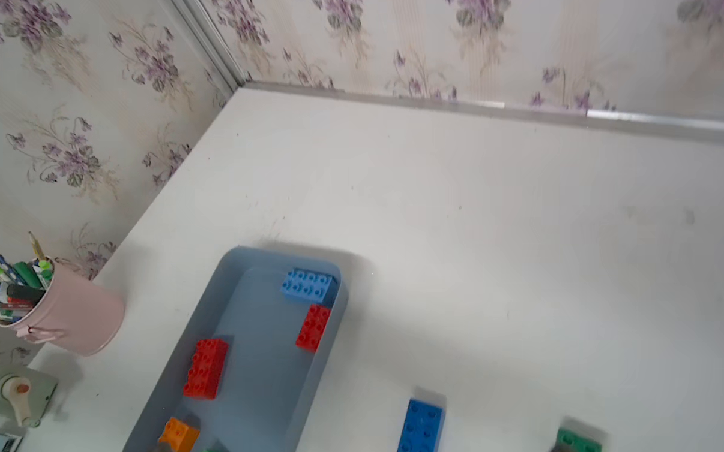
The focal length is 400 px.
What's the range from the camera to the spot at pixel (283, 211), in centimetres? Roughly 59.7cm from the viewpoint.
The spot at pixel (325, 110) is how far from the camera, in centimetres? The spot at pixel (325, 110) sits about 69.1cm away.
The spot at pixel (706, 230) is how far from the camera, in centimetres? The camera is 39.7cm from the spot at pixel (706, 230).
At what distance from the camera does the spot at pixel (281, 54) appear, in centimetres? Depth: 78.0cm.
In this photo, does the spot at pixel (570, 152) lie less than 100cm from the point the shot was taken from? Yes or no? Yes.
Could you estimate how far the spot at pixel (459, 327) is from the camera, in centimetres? About 42.2cm.
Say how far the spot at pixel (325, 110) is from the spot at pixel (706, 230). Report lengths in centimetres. roughly 52.7cm
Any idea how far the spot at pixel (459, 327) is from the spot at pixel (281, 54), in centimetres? I'd say 59.8cm.
